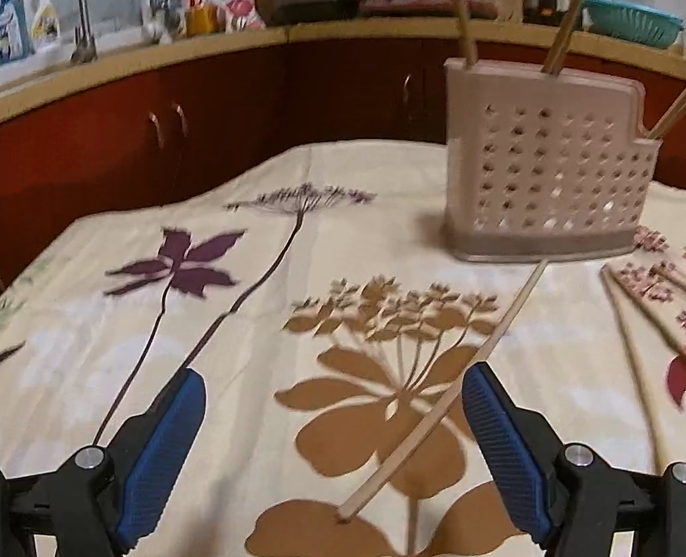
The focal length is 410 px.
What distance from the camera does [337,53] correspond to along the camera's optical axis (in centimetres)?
83.1

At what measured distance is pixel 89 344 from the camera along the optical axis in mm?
246

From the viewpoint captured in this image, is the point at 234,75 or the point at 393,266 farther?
the point at 234,75

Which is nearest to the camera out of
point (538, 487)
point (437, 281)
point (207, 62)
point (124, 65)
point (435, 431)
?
point (538, 487)

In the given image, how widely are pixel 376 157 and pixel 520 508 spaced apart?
537mm

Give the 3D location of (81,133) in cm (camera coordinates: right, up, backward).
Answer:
(-43.3, 23.9, -54.3)

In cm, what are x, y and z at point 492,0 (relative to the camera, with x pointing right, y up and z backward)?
(41.1, 74.6, -86.1)

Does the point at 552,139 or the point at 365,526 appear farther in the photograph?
the point at 552,139

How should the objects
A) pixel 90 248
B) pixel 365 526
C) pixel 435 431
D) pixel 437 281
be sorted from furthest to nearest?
pixel 90 248
pixel 437 281
pixel 435 431
pixel 365 526

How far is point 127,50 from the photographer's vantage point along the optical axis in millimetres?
1005

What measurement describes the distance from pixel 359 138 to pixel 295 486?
86.9cm

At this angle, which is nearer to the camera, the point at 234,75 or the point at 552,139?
the point at 552,139

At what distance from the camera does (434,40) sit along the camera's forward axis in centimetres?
69.7

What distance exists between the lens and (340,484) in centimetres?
16.6

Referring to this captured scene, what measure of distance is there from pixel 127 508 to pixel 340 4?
3.777ft

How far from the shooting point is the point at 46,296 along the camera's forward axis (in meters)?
0.295

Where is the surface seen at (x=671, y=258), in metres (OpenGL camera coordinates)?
(0.310, 0.017, -0.290)

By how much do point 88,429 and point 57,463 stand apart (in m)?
0.029

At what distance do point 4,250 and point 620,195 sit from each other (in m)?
0.802

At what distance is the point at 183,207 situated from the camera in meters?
0.422

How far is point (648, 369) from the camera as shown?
19.7 cm

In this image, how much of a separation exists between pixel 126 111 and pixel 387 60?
537 mm

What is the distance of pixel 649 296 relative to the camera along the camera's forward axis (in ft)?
0.827
